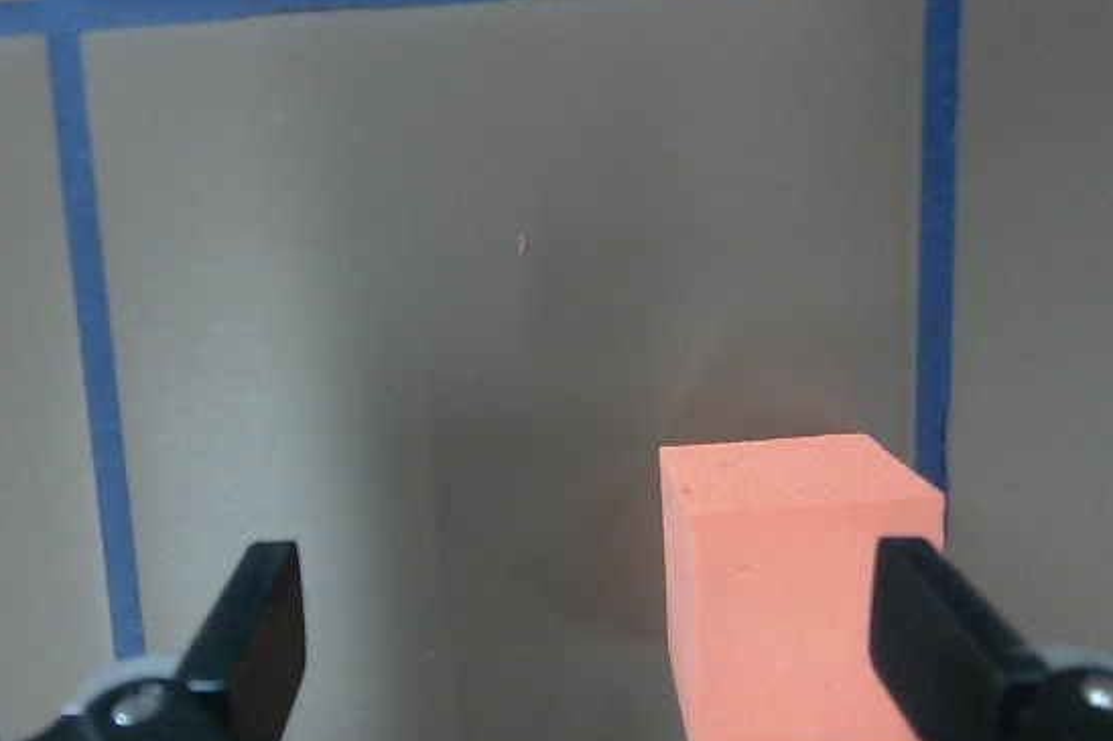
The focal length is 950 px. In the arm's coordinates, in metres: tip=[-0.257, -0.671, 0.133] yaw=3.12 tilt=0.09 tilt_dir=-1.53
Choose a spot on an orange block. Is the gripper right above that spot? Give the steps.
Orange block: at (776, 520)
Going straight down, the gripper lands at: (568, 421)
Offset right in the picture ~ 0.046 m
Offset up in the picture ~ -0.011 m
Picture right, in the arm's axes = (cos(yaw), sin(yaw)) = (cos(3.12), sin(3.12)) = (-1.000, 0.022)
Picture up, in the arm's axes = (-sin(yaw), cos(yaw)) = (-0.022, -1.000)
Move = offset right * picture right + offset up * picture up = 0.046 * (-1.000, 0.022) + (-0.011) * (-0.022, -1.000) = (-0.046, 0.012) m
Goal = tip + move = (-0.257, -0.671) + (-0.046, 0.012) = (-0.303, -0.659) m
Distance to move = sqrt((-0.046)**2 + 0.012**2) = 0.048 m
Lined up (within 0.02 m)? 0.048 >= 0.02, so no
